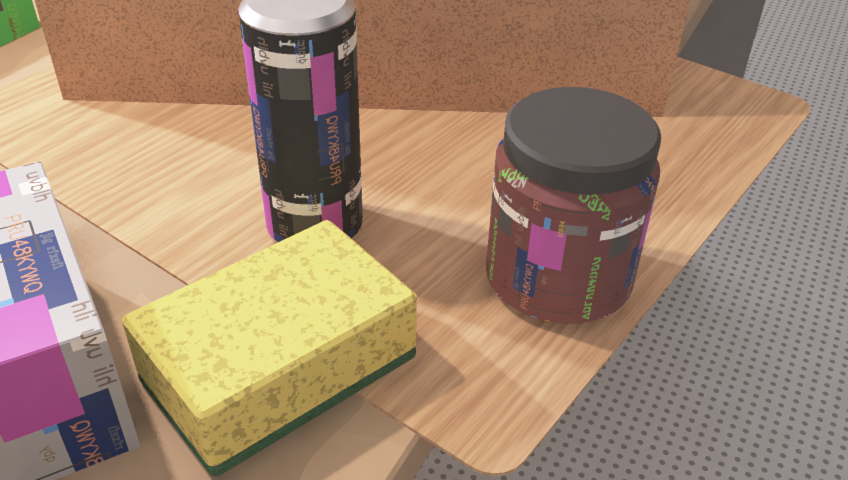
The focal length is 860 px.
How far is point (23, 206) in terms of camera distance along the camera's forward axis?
37.4 centimetres

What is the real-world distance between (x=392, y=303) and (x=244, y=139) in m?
0.21

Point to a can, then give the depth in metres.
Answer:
[305,112], 0.400 metres

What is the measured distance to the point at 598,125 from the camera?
1.269 feet

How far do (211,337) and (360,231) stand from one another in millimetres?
137

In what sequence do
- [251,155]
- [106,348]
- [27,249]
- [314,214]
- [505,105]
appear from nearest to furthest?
[106,348] < [27,249] < [314,214] < [251,155] < [505,105]

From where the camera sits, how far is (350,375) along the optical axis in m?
0.38

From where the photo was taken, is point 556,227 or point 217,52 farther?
point 217,52

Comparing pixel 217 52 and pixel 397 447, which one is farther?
pixel 217 52

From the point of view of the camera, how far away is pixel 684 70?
2.040ft

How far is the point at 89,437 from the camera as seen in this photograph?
34.8cm

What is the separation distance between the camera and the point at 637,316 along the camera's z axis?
0.43m

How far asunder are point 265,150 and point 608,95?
167mm

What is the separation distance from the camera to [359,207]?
0.46m

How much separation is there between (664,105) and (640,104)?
0.02 metres

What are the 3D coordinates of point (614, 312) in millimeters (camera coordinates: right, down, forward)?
(95, 36, 430)

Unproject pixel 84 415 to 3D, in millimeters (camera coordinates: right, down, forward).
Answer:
(-134, 69, 339)

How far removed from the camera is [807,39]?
212.7 cm
